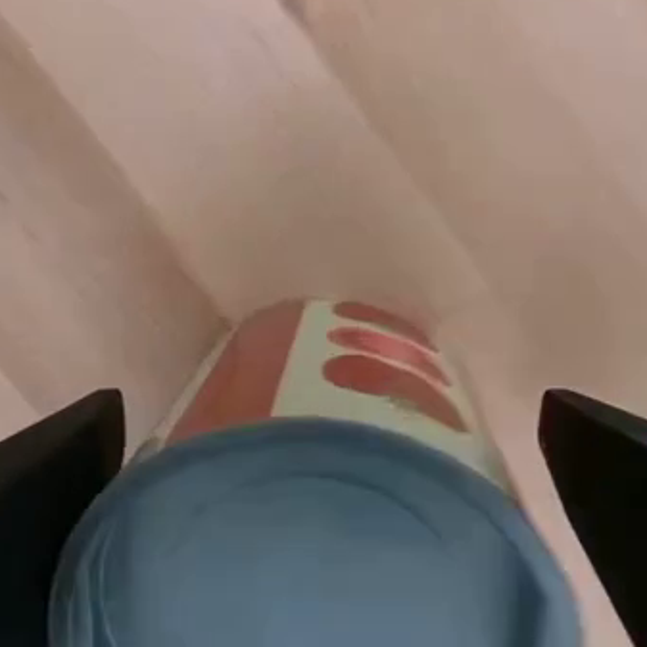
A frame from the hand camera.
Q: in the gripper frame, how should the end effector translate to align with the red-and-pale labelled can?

0.004 m left / 0.017 m up

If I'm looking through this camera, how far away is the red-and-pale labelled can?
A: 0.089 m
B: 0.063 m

A

